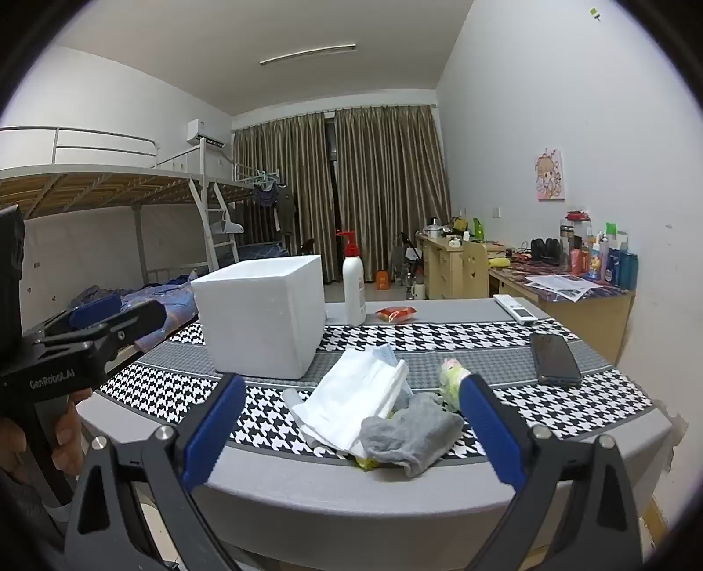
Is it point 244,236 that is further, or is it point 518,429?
point 244,236

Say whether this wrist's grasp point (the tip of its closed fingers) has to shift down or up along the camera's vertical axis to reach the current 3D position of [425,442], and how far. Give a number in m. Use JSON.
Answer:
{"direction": "down", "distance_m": 0.093}

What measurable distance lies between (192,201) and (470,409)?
359.9 cm

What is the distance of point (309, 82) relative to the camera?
9.657 feet

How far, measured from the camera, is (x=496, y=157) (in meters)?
1.858

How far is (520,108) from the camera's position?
1.253 meters

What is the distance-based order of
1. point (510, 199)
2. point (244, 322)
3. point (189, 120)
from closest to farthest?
point (244, 322) → point (510, 199) → point (189, 120)

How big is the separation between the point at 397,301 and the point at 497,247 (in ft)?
5.200

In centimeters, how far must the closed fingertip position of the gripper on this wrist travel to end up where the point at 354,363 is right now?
19.4

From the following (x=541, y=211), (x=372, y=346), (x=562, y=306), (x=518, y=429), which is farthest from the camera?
(x=541, y=211)

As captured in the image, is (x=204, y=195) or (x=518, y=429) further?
(x=204, y=195)

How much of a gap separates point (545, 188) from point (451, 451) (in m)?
1.719

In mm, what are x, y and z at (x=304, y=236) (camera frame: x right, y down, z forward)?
(-727, -959, 4024)

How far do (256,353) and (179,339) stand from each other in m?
0.322

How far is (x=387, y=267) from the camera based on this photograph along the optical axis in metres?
4.032

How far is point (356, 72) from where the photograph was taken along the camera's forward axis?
2.755 meters

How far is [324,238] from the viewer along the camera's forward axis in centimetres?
400.8

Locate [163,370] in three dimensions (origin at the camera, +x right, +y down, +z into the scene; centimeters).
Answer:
(-35.9, 13.5, 41.0)

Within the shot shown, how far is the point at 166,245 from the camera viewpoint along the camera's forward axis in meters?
2.530

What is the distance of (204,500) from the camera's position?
19.6 centimetres

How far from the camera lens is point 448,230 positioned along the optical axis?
2.904m

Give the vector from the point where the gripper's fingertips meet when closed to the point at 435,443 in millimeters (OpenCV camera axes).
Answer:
(77, 99, 90)

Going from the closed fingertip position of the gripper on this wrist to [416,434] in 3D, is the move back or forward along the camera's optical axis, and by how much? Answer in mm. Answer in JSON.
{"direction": "forward", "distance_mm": 91}

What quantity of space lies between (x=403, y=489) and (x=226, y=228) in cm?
237.8

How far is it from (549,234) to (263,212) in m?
3.879

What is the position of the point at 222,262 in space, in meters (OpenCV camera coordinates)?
(-1.686, -0.475, 3.195)

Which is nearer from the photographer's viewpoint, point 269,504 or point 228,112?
point 269,504
